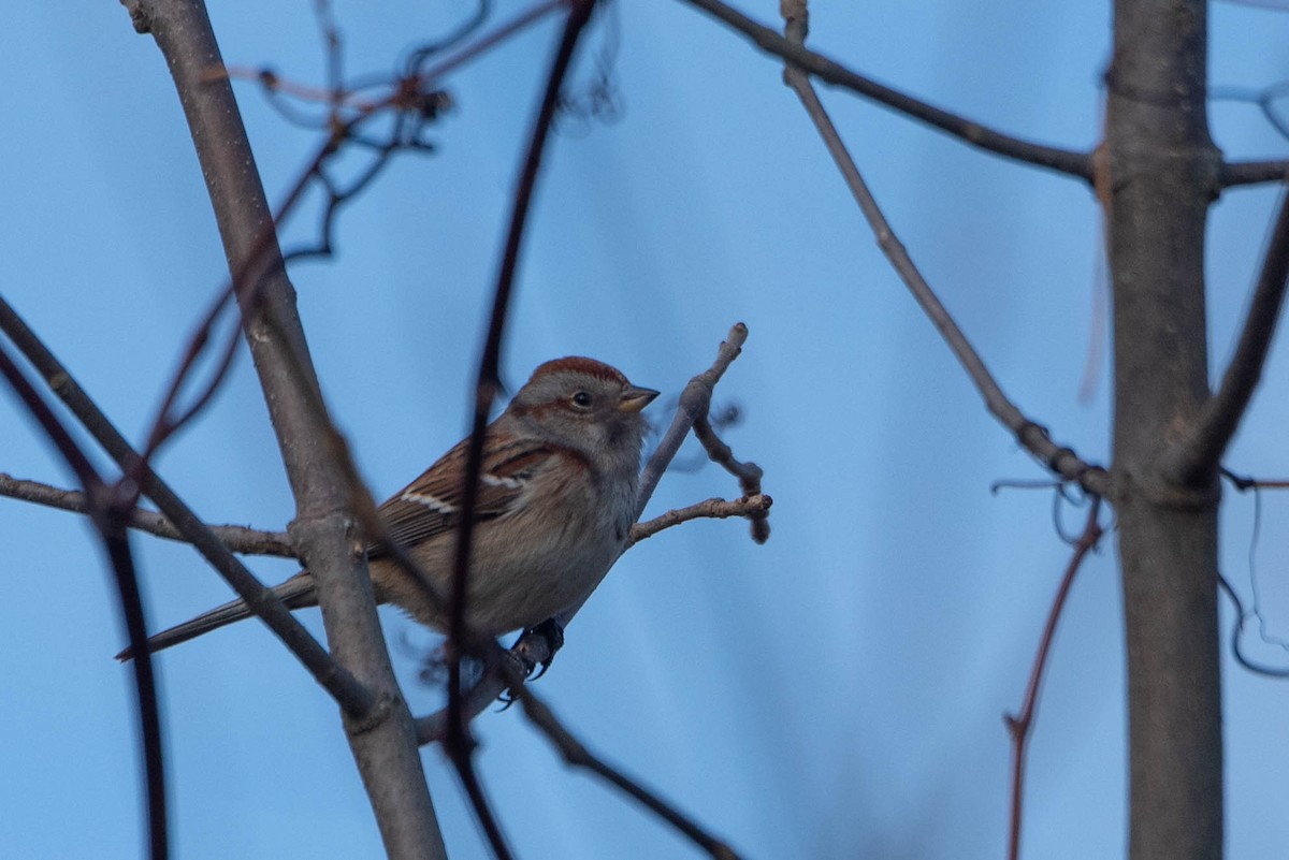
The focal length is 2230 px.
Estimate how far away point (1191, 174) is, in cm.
29.4
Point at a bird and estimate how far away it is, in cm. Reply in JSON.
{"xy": [515, 510], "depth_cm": 54.6}
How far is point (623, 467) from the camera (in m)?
0.534
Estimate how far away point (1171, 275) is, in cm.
29.0
